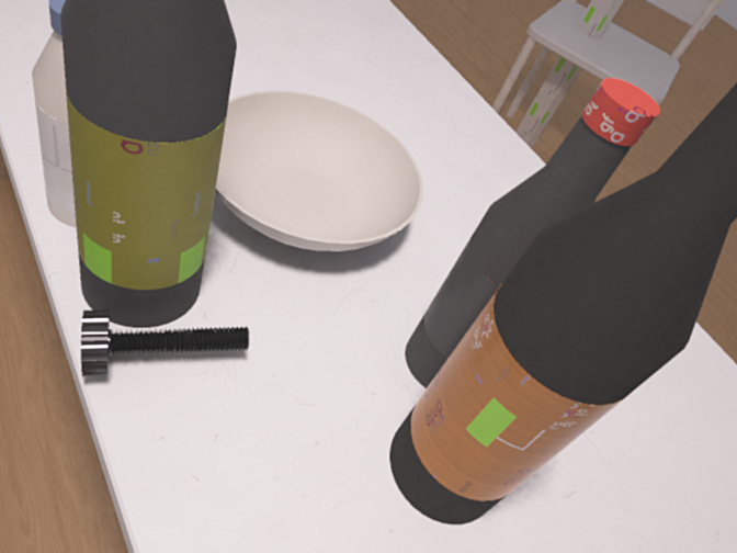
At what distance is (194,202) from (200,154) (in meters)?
0.033

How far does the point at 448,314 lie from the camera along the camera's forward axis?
1.234ft

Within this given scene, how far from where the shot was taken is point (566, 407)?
25.6cm

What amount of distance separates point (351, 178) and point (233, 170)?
0.107 m

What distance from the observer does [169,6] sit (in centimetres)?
24.3

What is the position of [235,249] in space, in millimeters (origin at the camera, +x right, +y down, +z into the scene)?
(-101, -20, 452)

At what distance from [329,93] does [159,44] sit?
0.400 metres

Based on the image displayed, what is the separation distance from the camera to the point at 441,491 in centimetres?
33.5

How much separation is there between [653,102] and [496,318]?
129mm

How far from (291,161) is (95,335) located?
0.836 ft

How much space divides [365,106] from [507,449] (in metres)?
0.445

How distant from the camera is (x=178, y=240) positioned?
337 mm

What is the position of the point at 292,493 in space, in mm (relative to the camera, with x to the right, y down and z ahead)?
(-44, 125, 344)

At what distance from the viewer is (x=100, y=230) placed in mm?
323

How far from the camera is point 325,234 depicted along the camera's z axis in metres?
0.485

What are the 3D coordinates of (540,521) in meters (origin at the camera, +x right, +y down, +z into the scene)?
(0.110, 0.157, 0.379)

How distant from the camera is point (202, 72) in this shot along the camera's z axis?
263 mm

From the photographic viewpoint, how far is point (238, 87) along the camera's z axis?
23.26 inches
